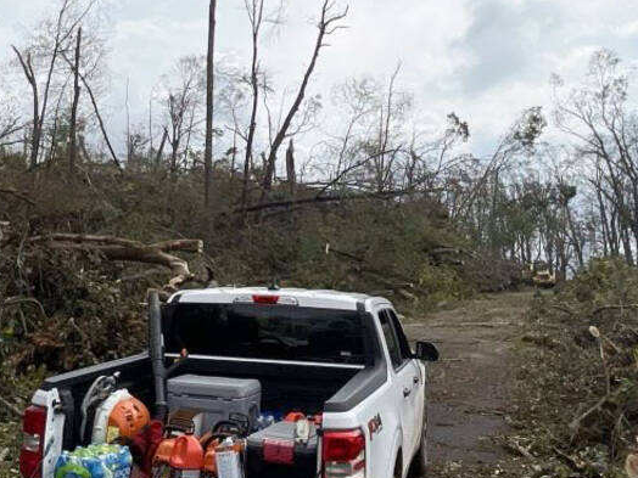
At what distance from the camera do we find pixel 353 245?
23086 millimetres

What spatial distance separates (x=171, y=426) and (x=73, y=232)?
824cm

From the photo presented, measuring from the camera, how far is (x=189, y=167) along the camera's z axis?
26608mm

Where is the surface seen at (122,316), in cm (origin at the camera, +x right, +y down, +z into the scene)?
(-216, 85, 972)

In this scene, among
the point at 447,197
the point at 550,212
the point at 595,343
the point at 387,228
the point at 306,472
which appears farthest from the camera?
the point at 550,212

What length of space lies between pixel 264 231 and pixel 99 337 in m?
13.0

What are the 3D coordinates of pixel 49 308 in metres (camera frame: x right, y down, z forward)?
(-2.99, 0.76, 9.81)

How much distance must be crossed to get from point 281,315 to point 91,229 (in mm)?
9799

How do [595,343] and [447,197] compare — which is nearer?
[595,343]

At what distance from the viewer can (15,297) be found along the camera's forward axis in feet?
30.1

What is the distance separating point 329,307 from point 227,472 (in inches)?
55.0

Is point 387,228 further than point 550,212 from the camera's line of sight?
No

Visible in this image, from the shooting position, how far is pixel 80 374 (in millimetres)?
4439

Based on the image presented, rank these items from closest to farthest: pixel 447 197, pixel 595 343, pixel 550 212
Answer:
pixel 595 343
pixel 447 197
pixel 550 212

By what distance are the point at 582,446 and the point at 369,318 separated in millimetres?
3526

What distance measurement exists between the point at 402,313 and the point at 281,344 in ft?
52.5

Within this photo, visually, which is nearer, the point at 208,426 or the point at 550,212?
the point at 208,426

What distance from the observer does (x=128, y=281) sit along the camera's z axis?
35.7 feet

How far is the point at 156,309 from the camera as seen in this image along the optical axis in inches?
189

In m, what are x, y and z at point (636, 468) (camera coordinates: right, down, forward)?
(2.17, 1.57, 6.27)

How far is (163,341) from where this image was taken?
17.8 feet

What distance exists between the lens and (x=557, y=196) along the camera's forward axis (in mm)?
37056

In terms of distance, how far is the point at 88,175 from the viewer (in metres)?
19.8
